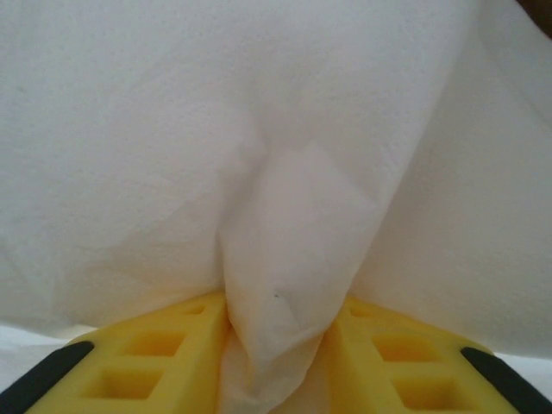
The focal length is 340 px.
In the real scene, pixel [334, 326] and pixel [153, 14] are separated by 0.073 m, point to point.
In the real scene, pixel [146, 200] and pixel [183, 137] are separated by 0.014 m, point to point.
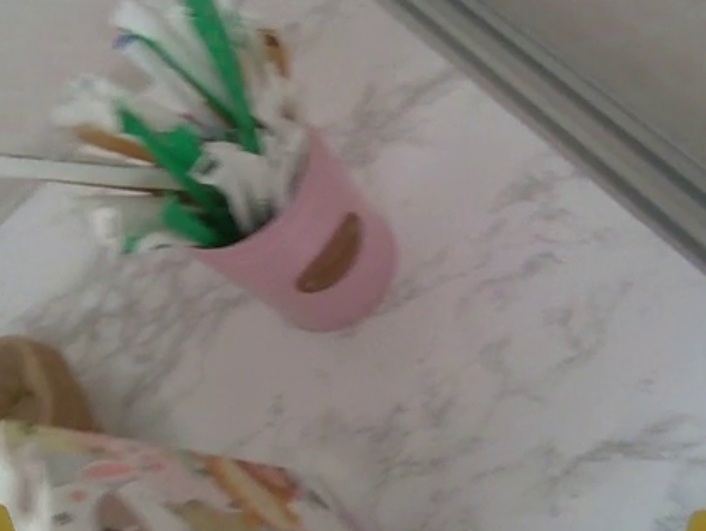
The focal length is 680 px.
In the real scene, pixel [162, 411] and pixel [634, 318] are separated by 0.348 m, point to point.
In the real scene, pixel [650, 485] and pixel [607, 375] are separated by 0.067 m, point to point.
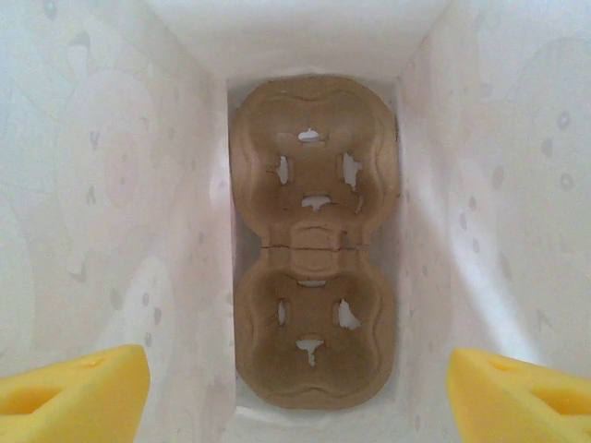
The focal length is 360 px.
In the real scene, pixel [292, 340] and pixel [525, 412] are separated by 0.235 m, point to point.
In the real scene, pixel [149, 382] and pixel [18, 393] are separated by 0.031 m, point to point.
